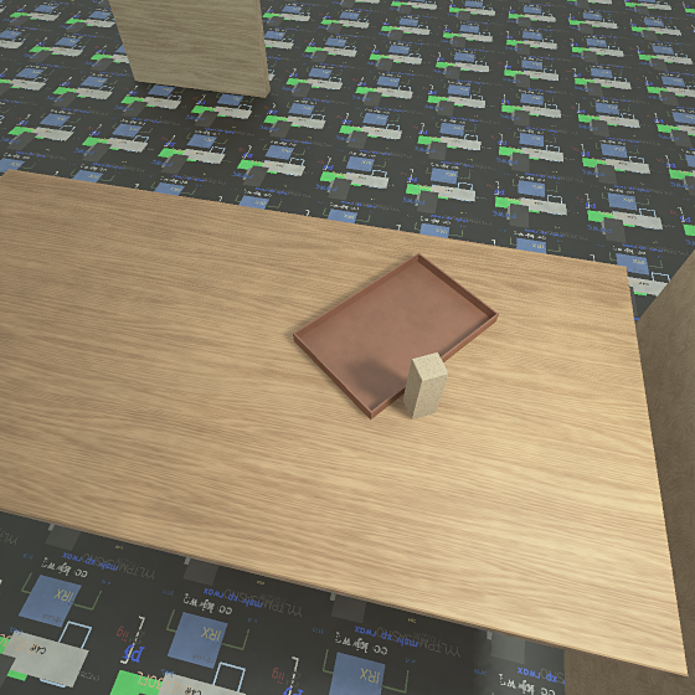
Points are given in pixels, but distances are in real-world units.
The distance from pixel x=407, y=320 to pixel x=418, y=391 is 209 millimetres.
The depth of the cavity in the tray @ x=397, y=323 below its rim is 19 millimetres.
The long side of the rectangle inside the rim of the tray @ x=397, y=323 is 295 millimetres.
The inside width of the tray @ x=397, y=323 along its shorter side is 191 millimetres.
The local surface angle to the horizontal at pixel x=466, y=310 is 0°.
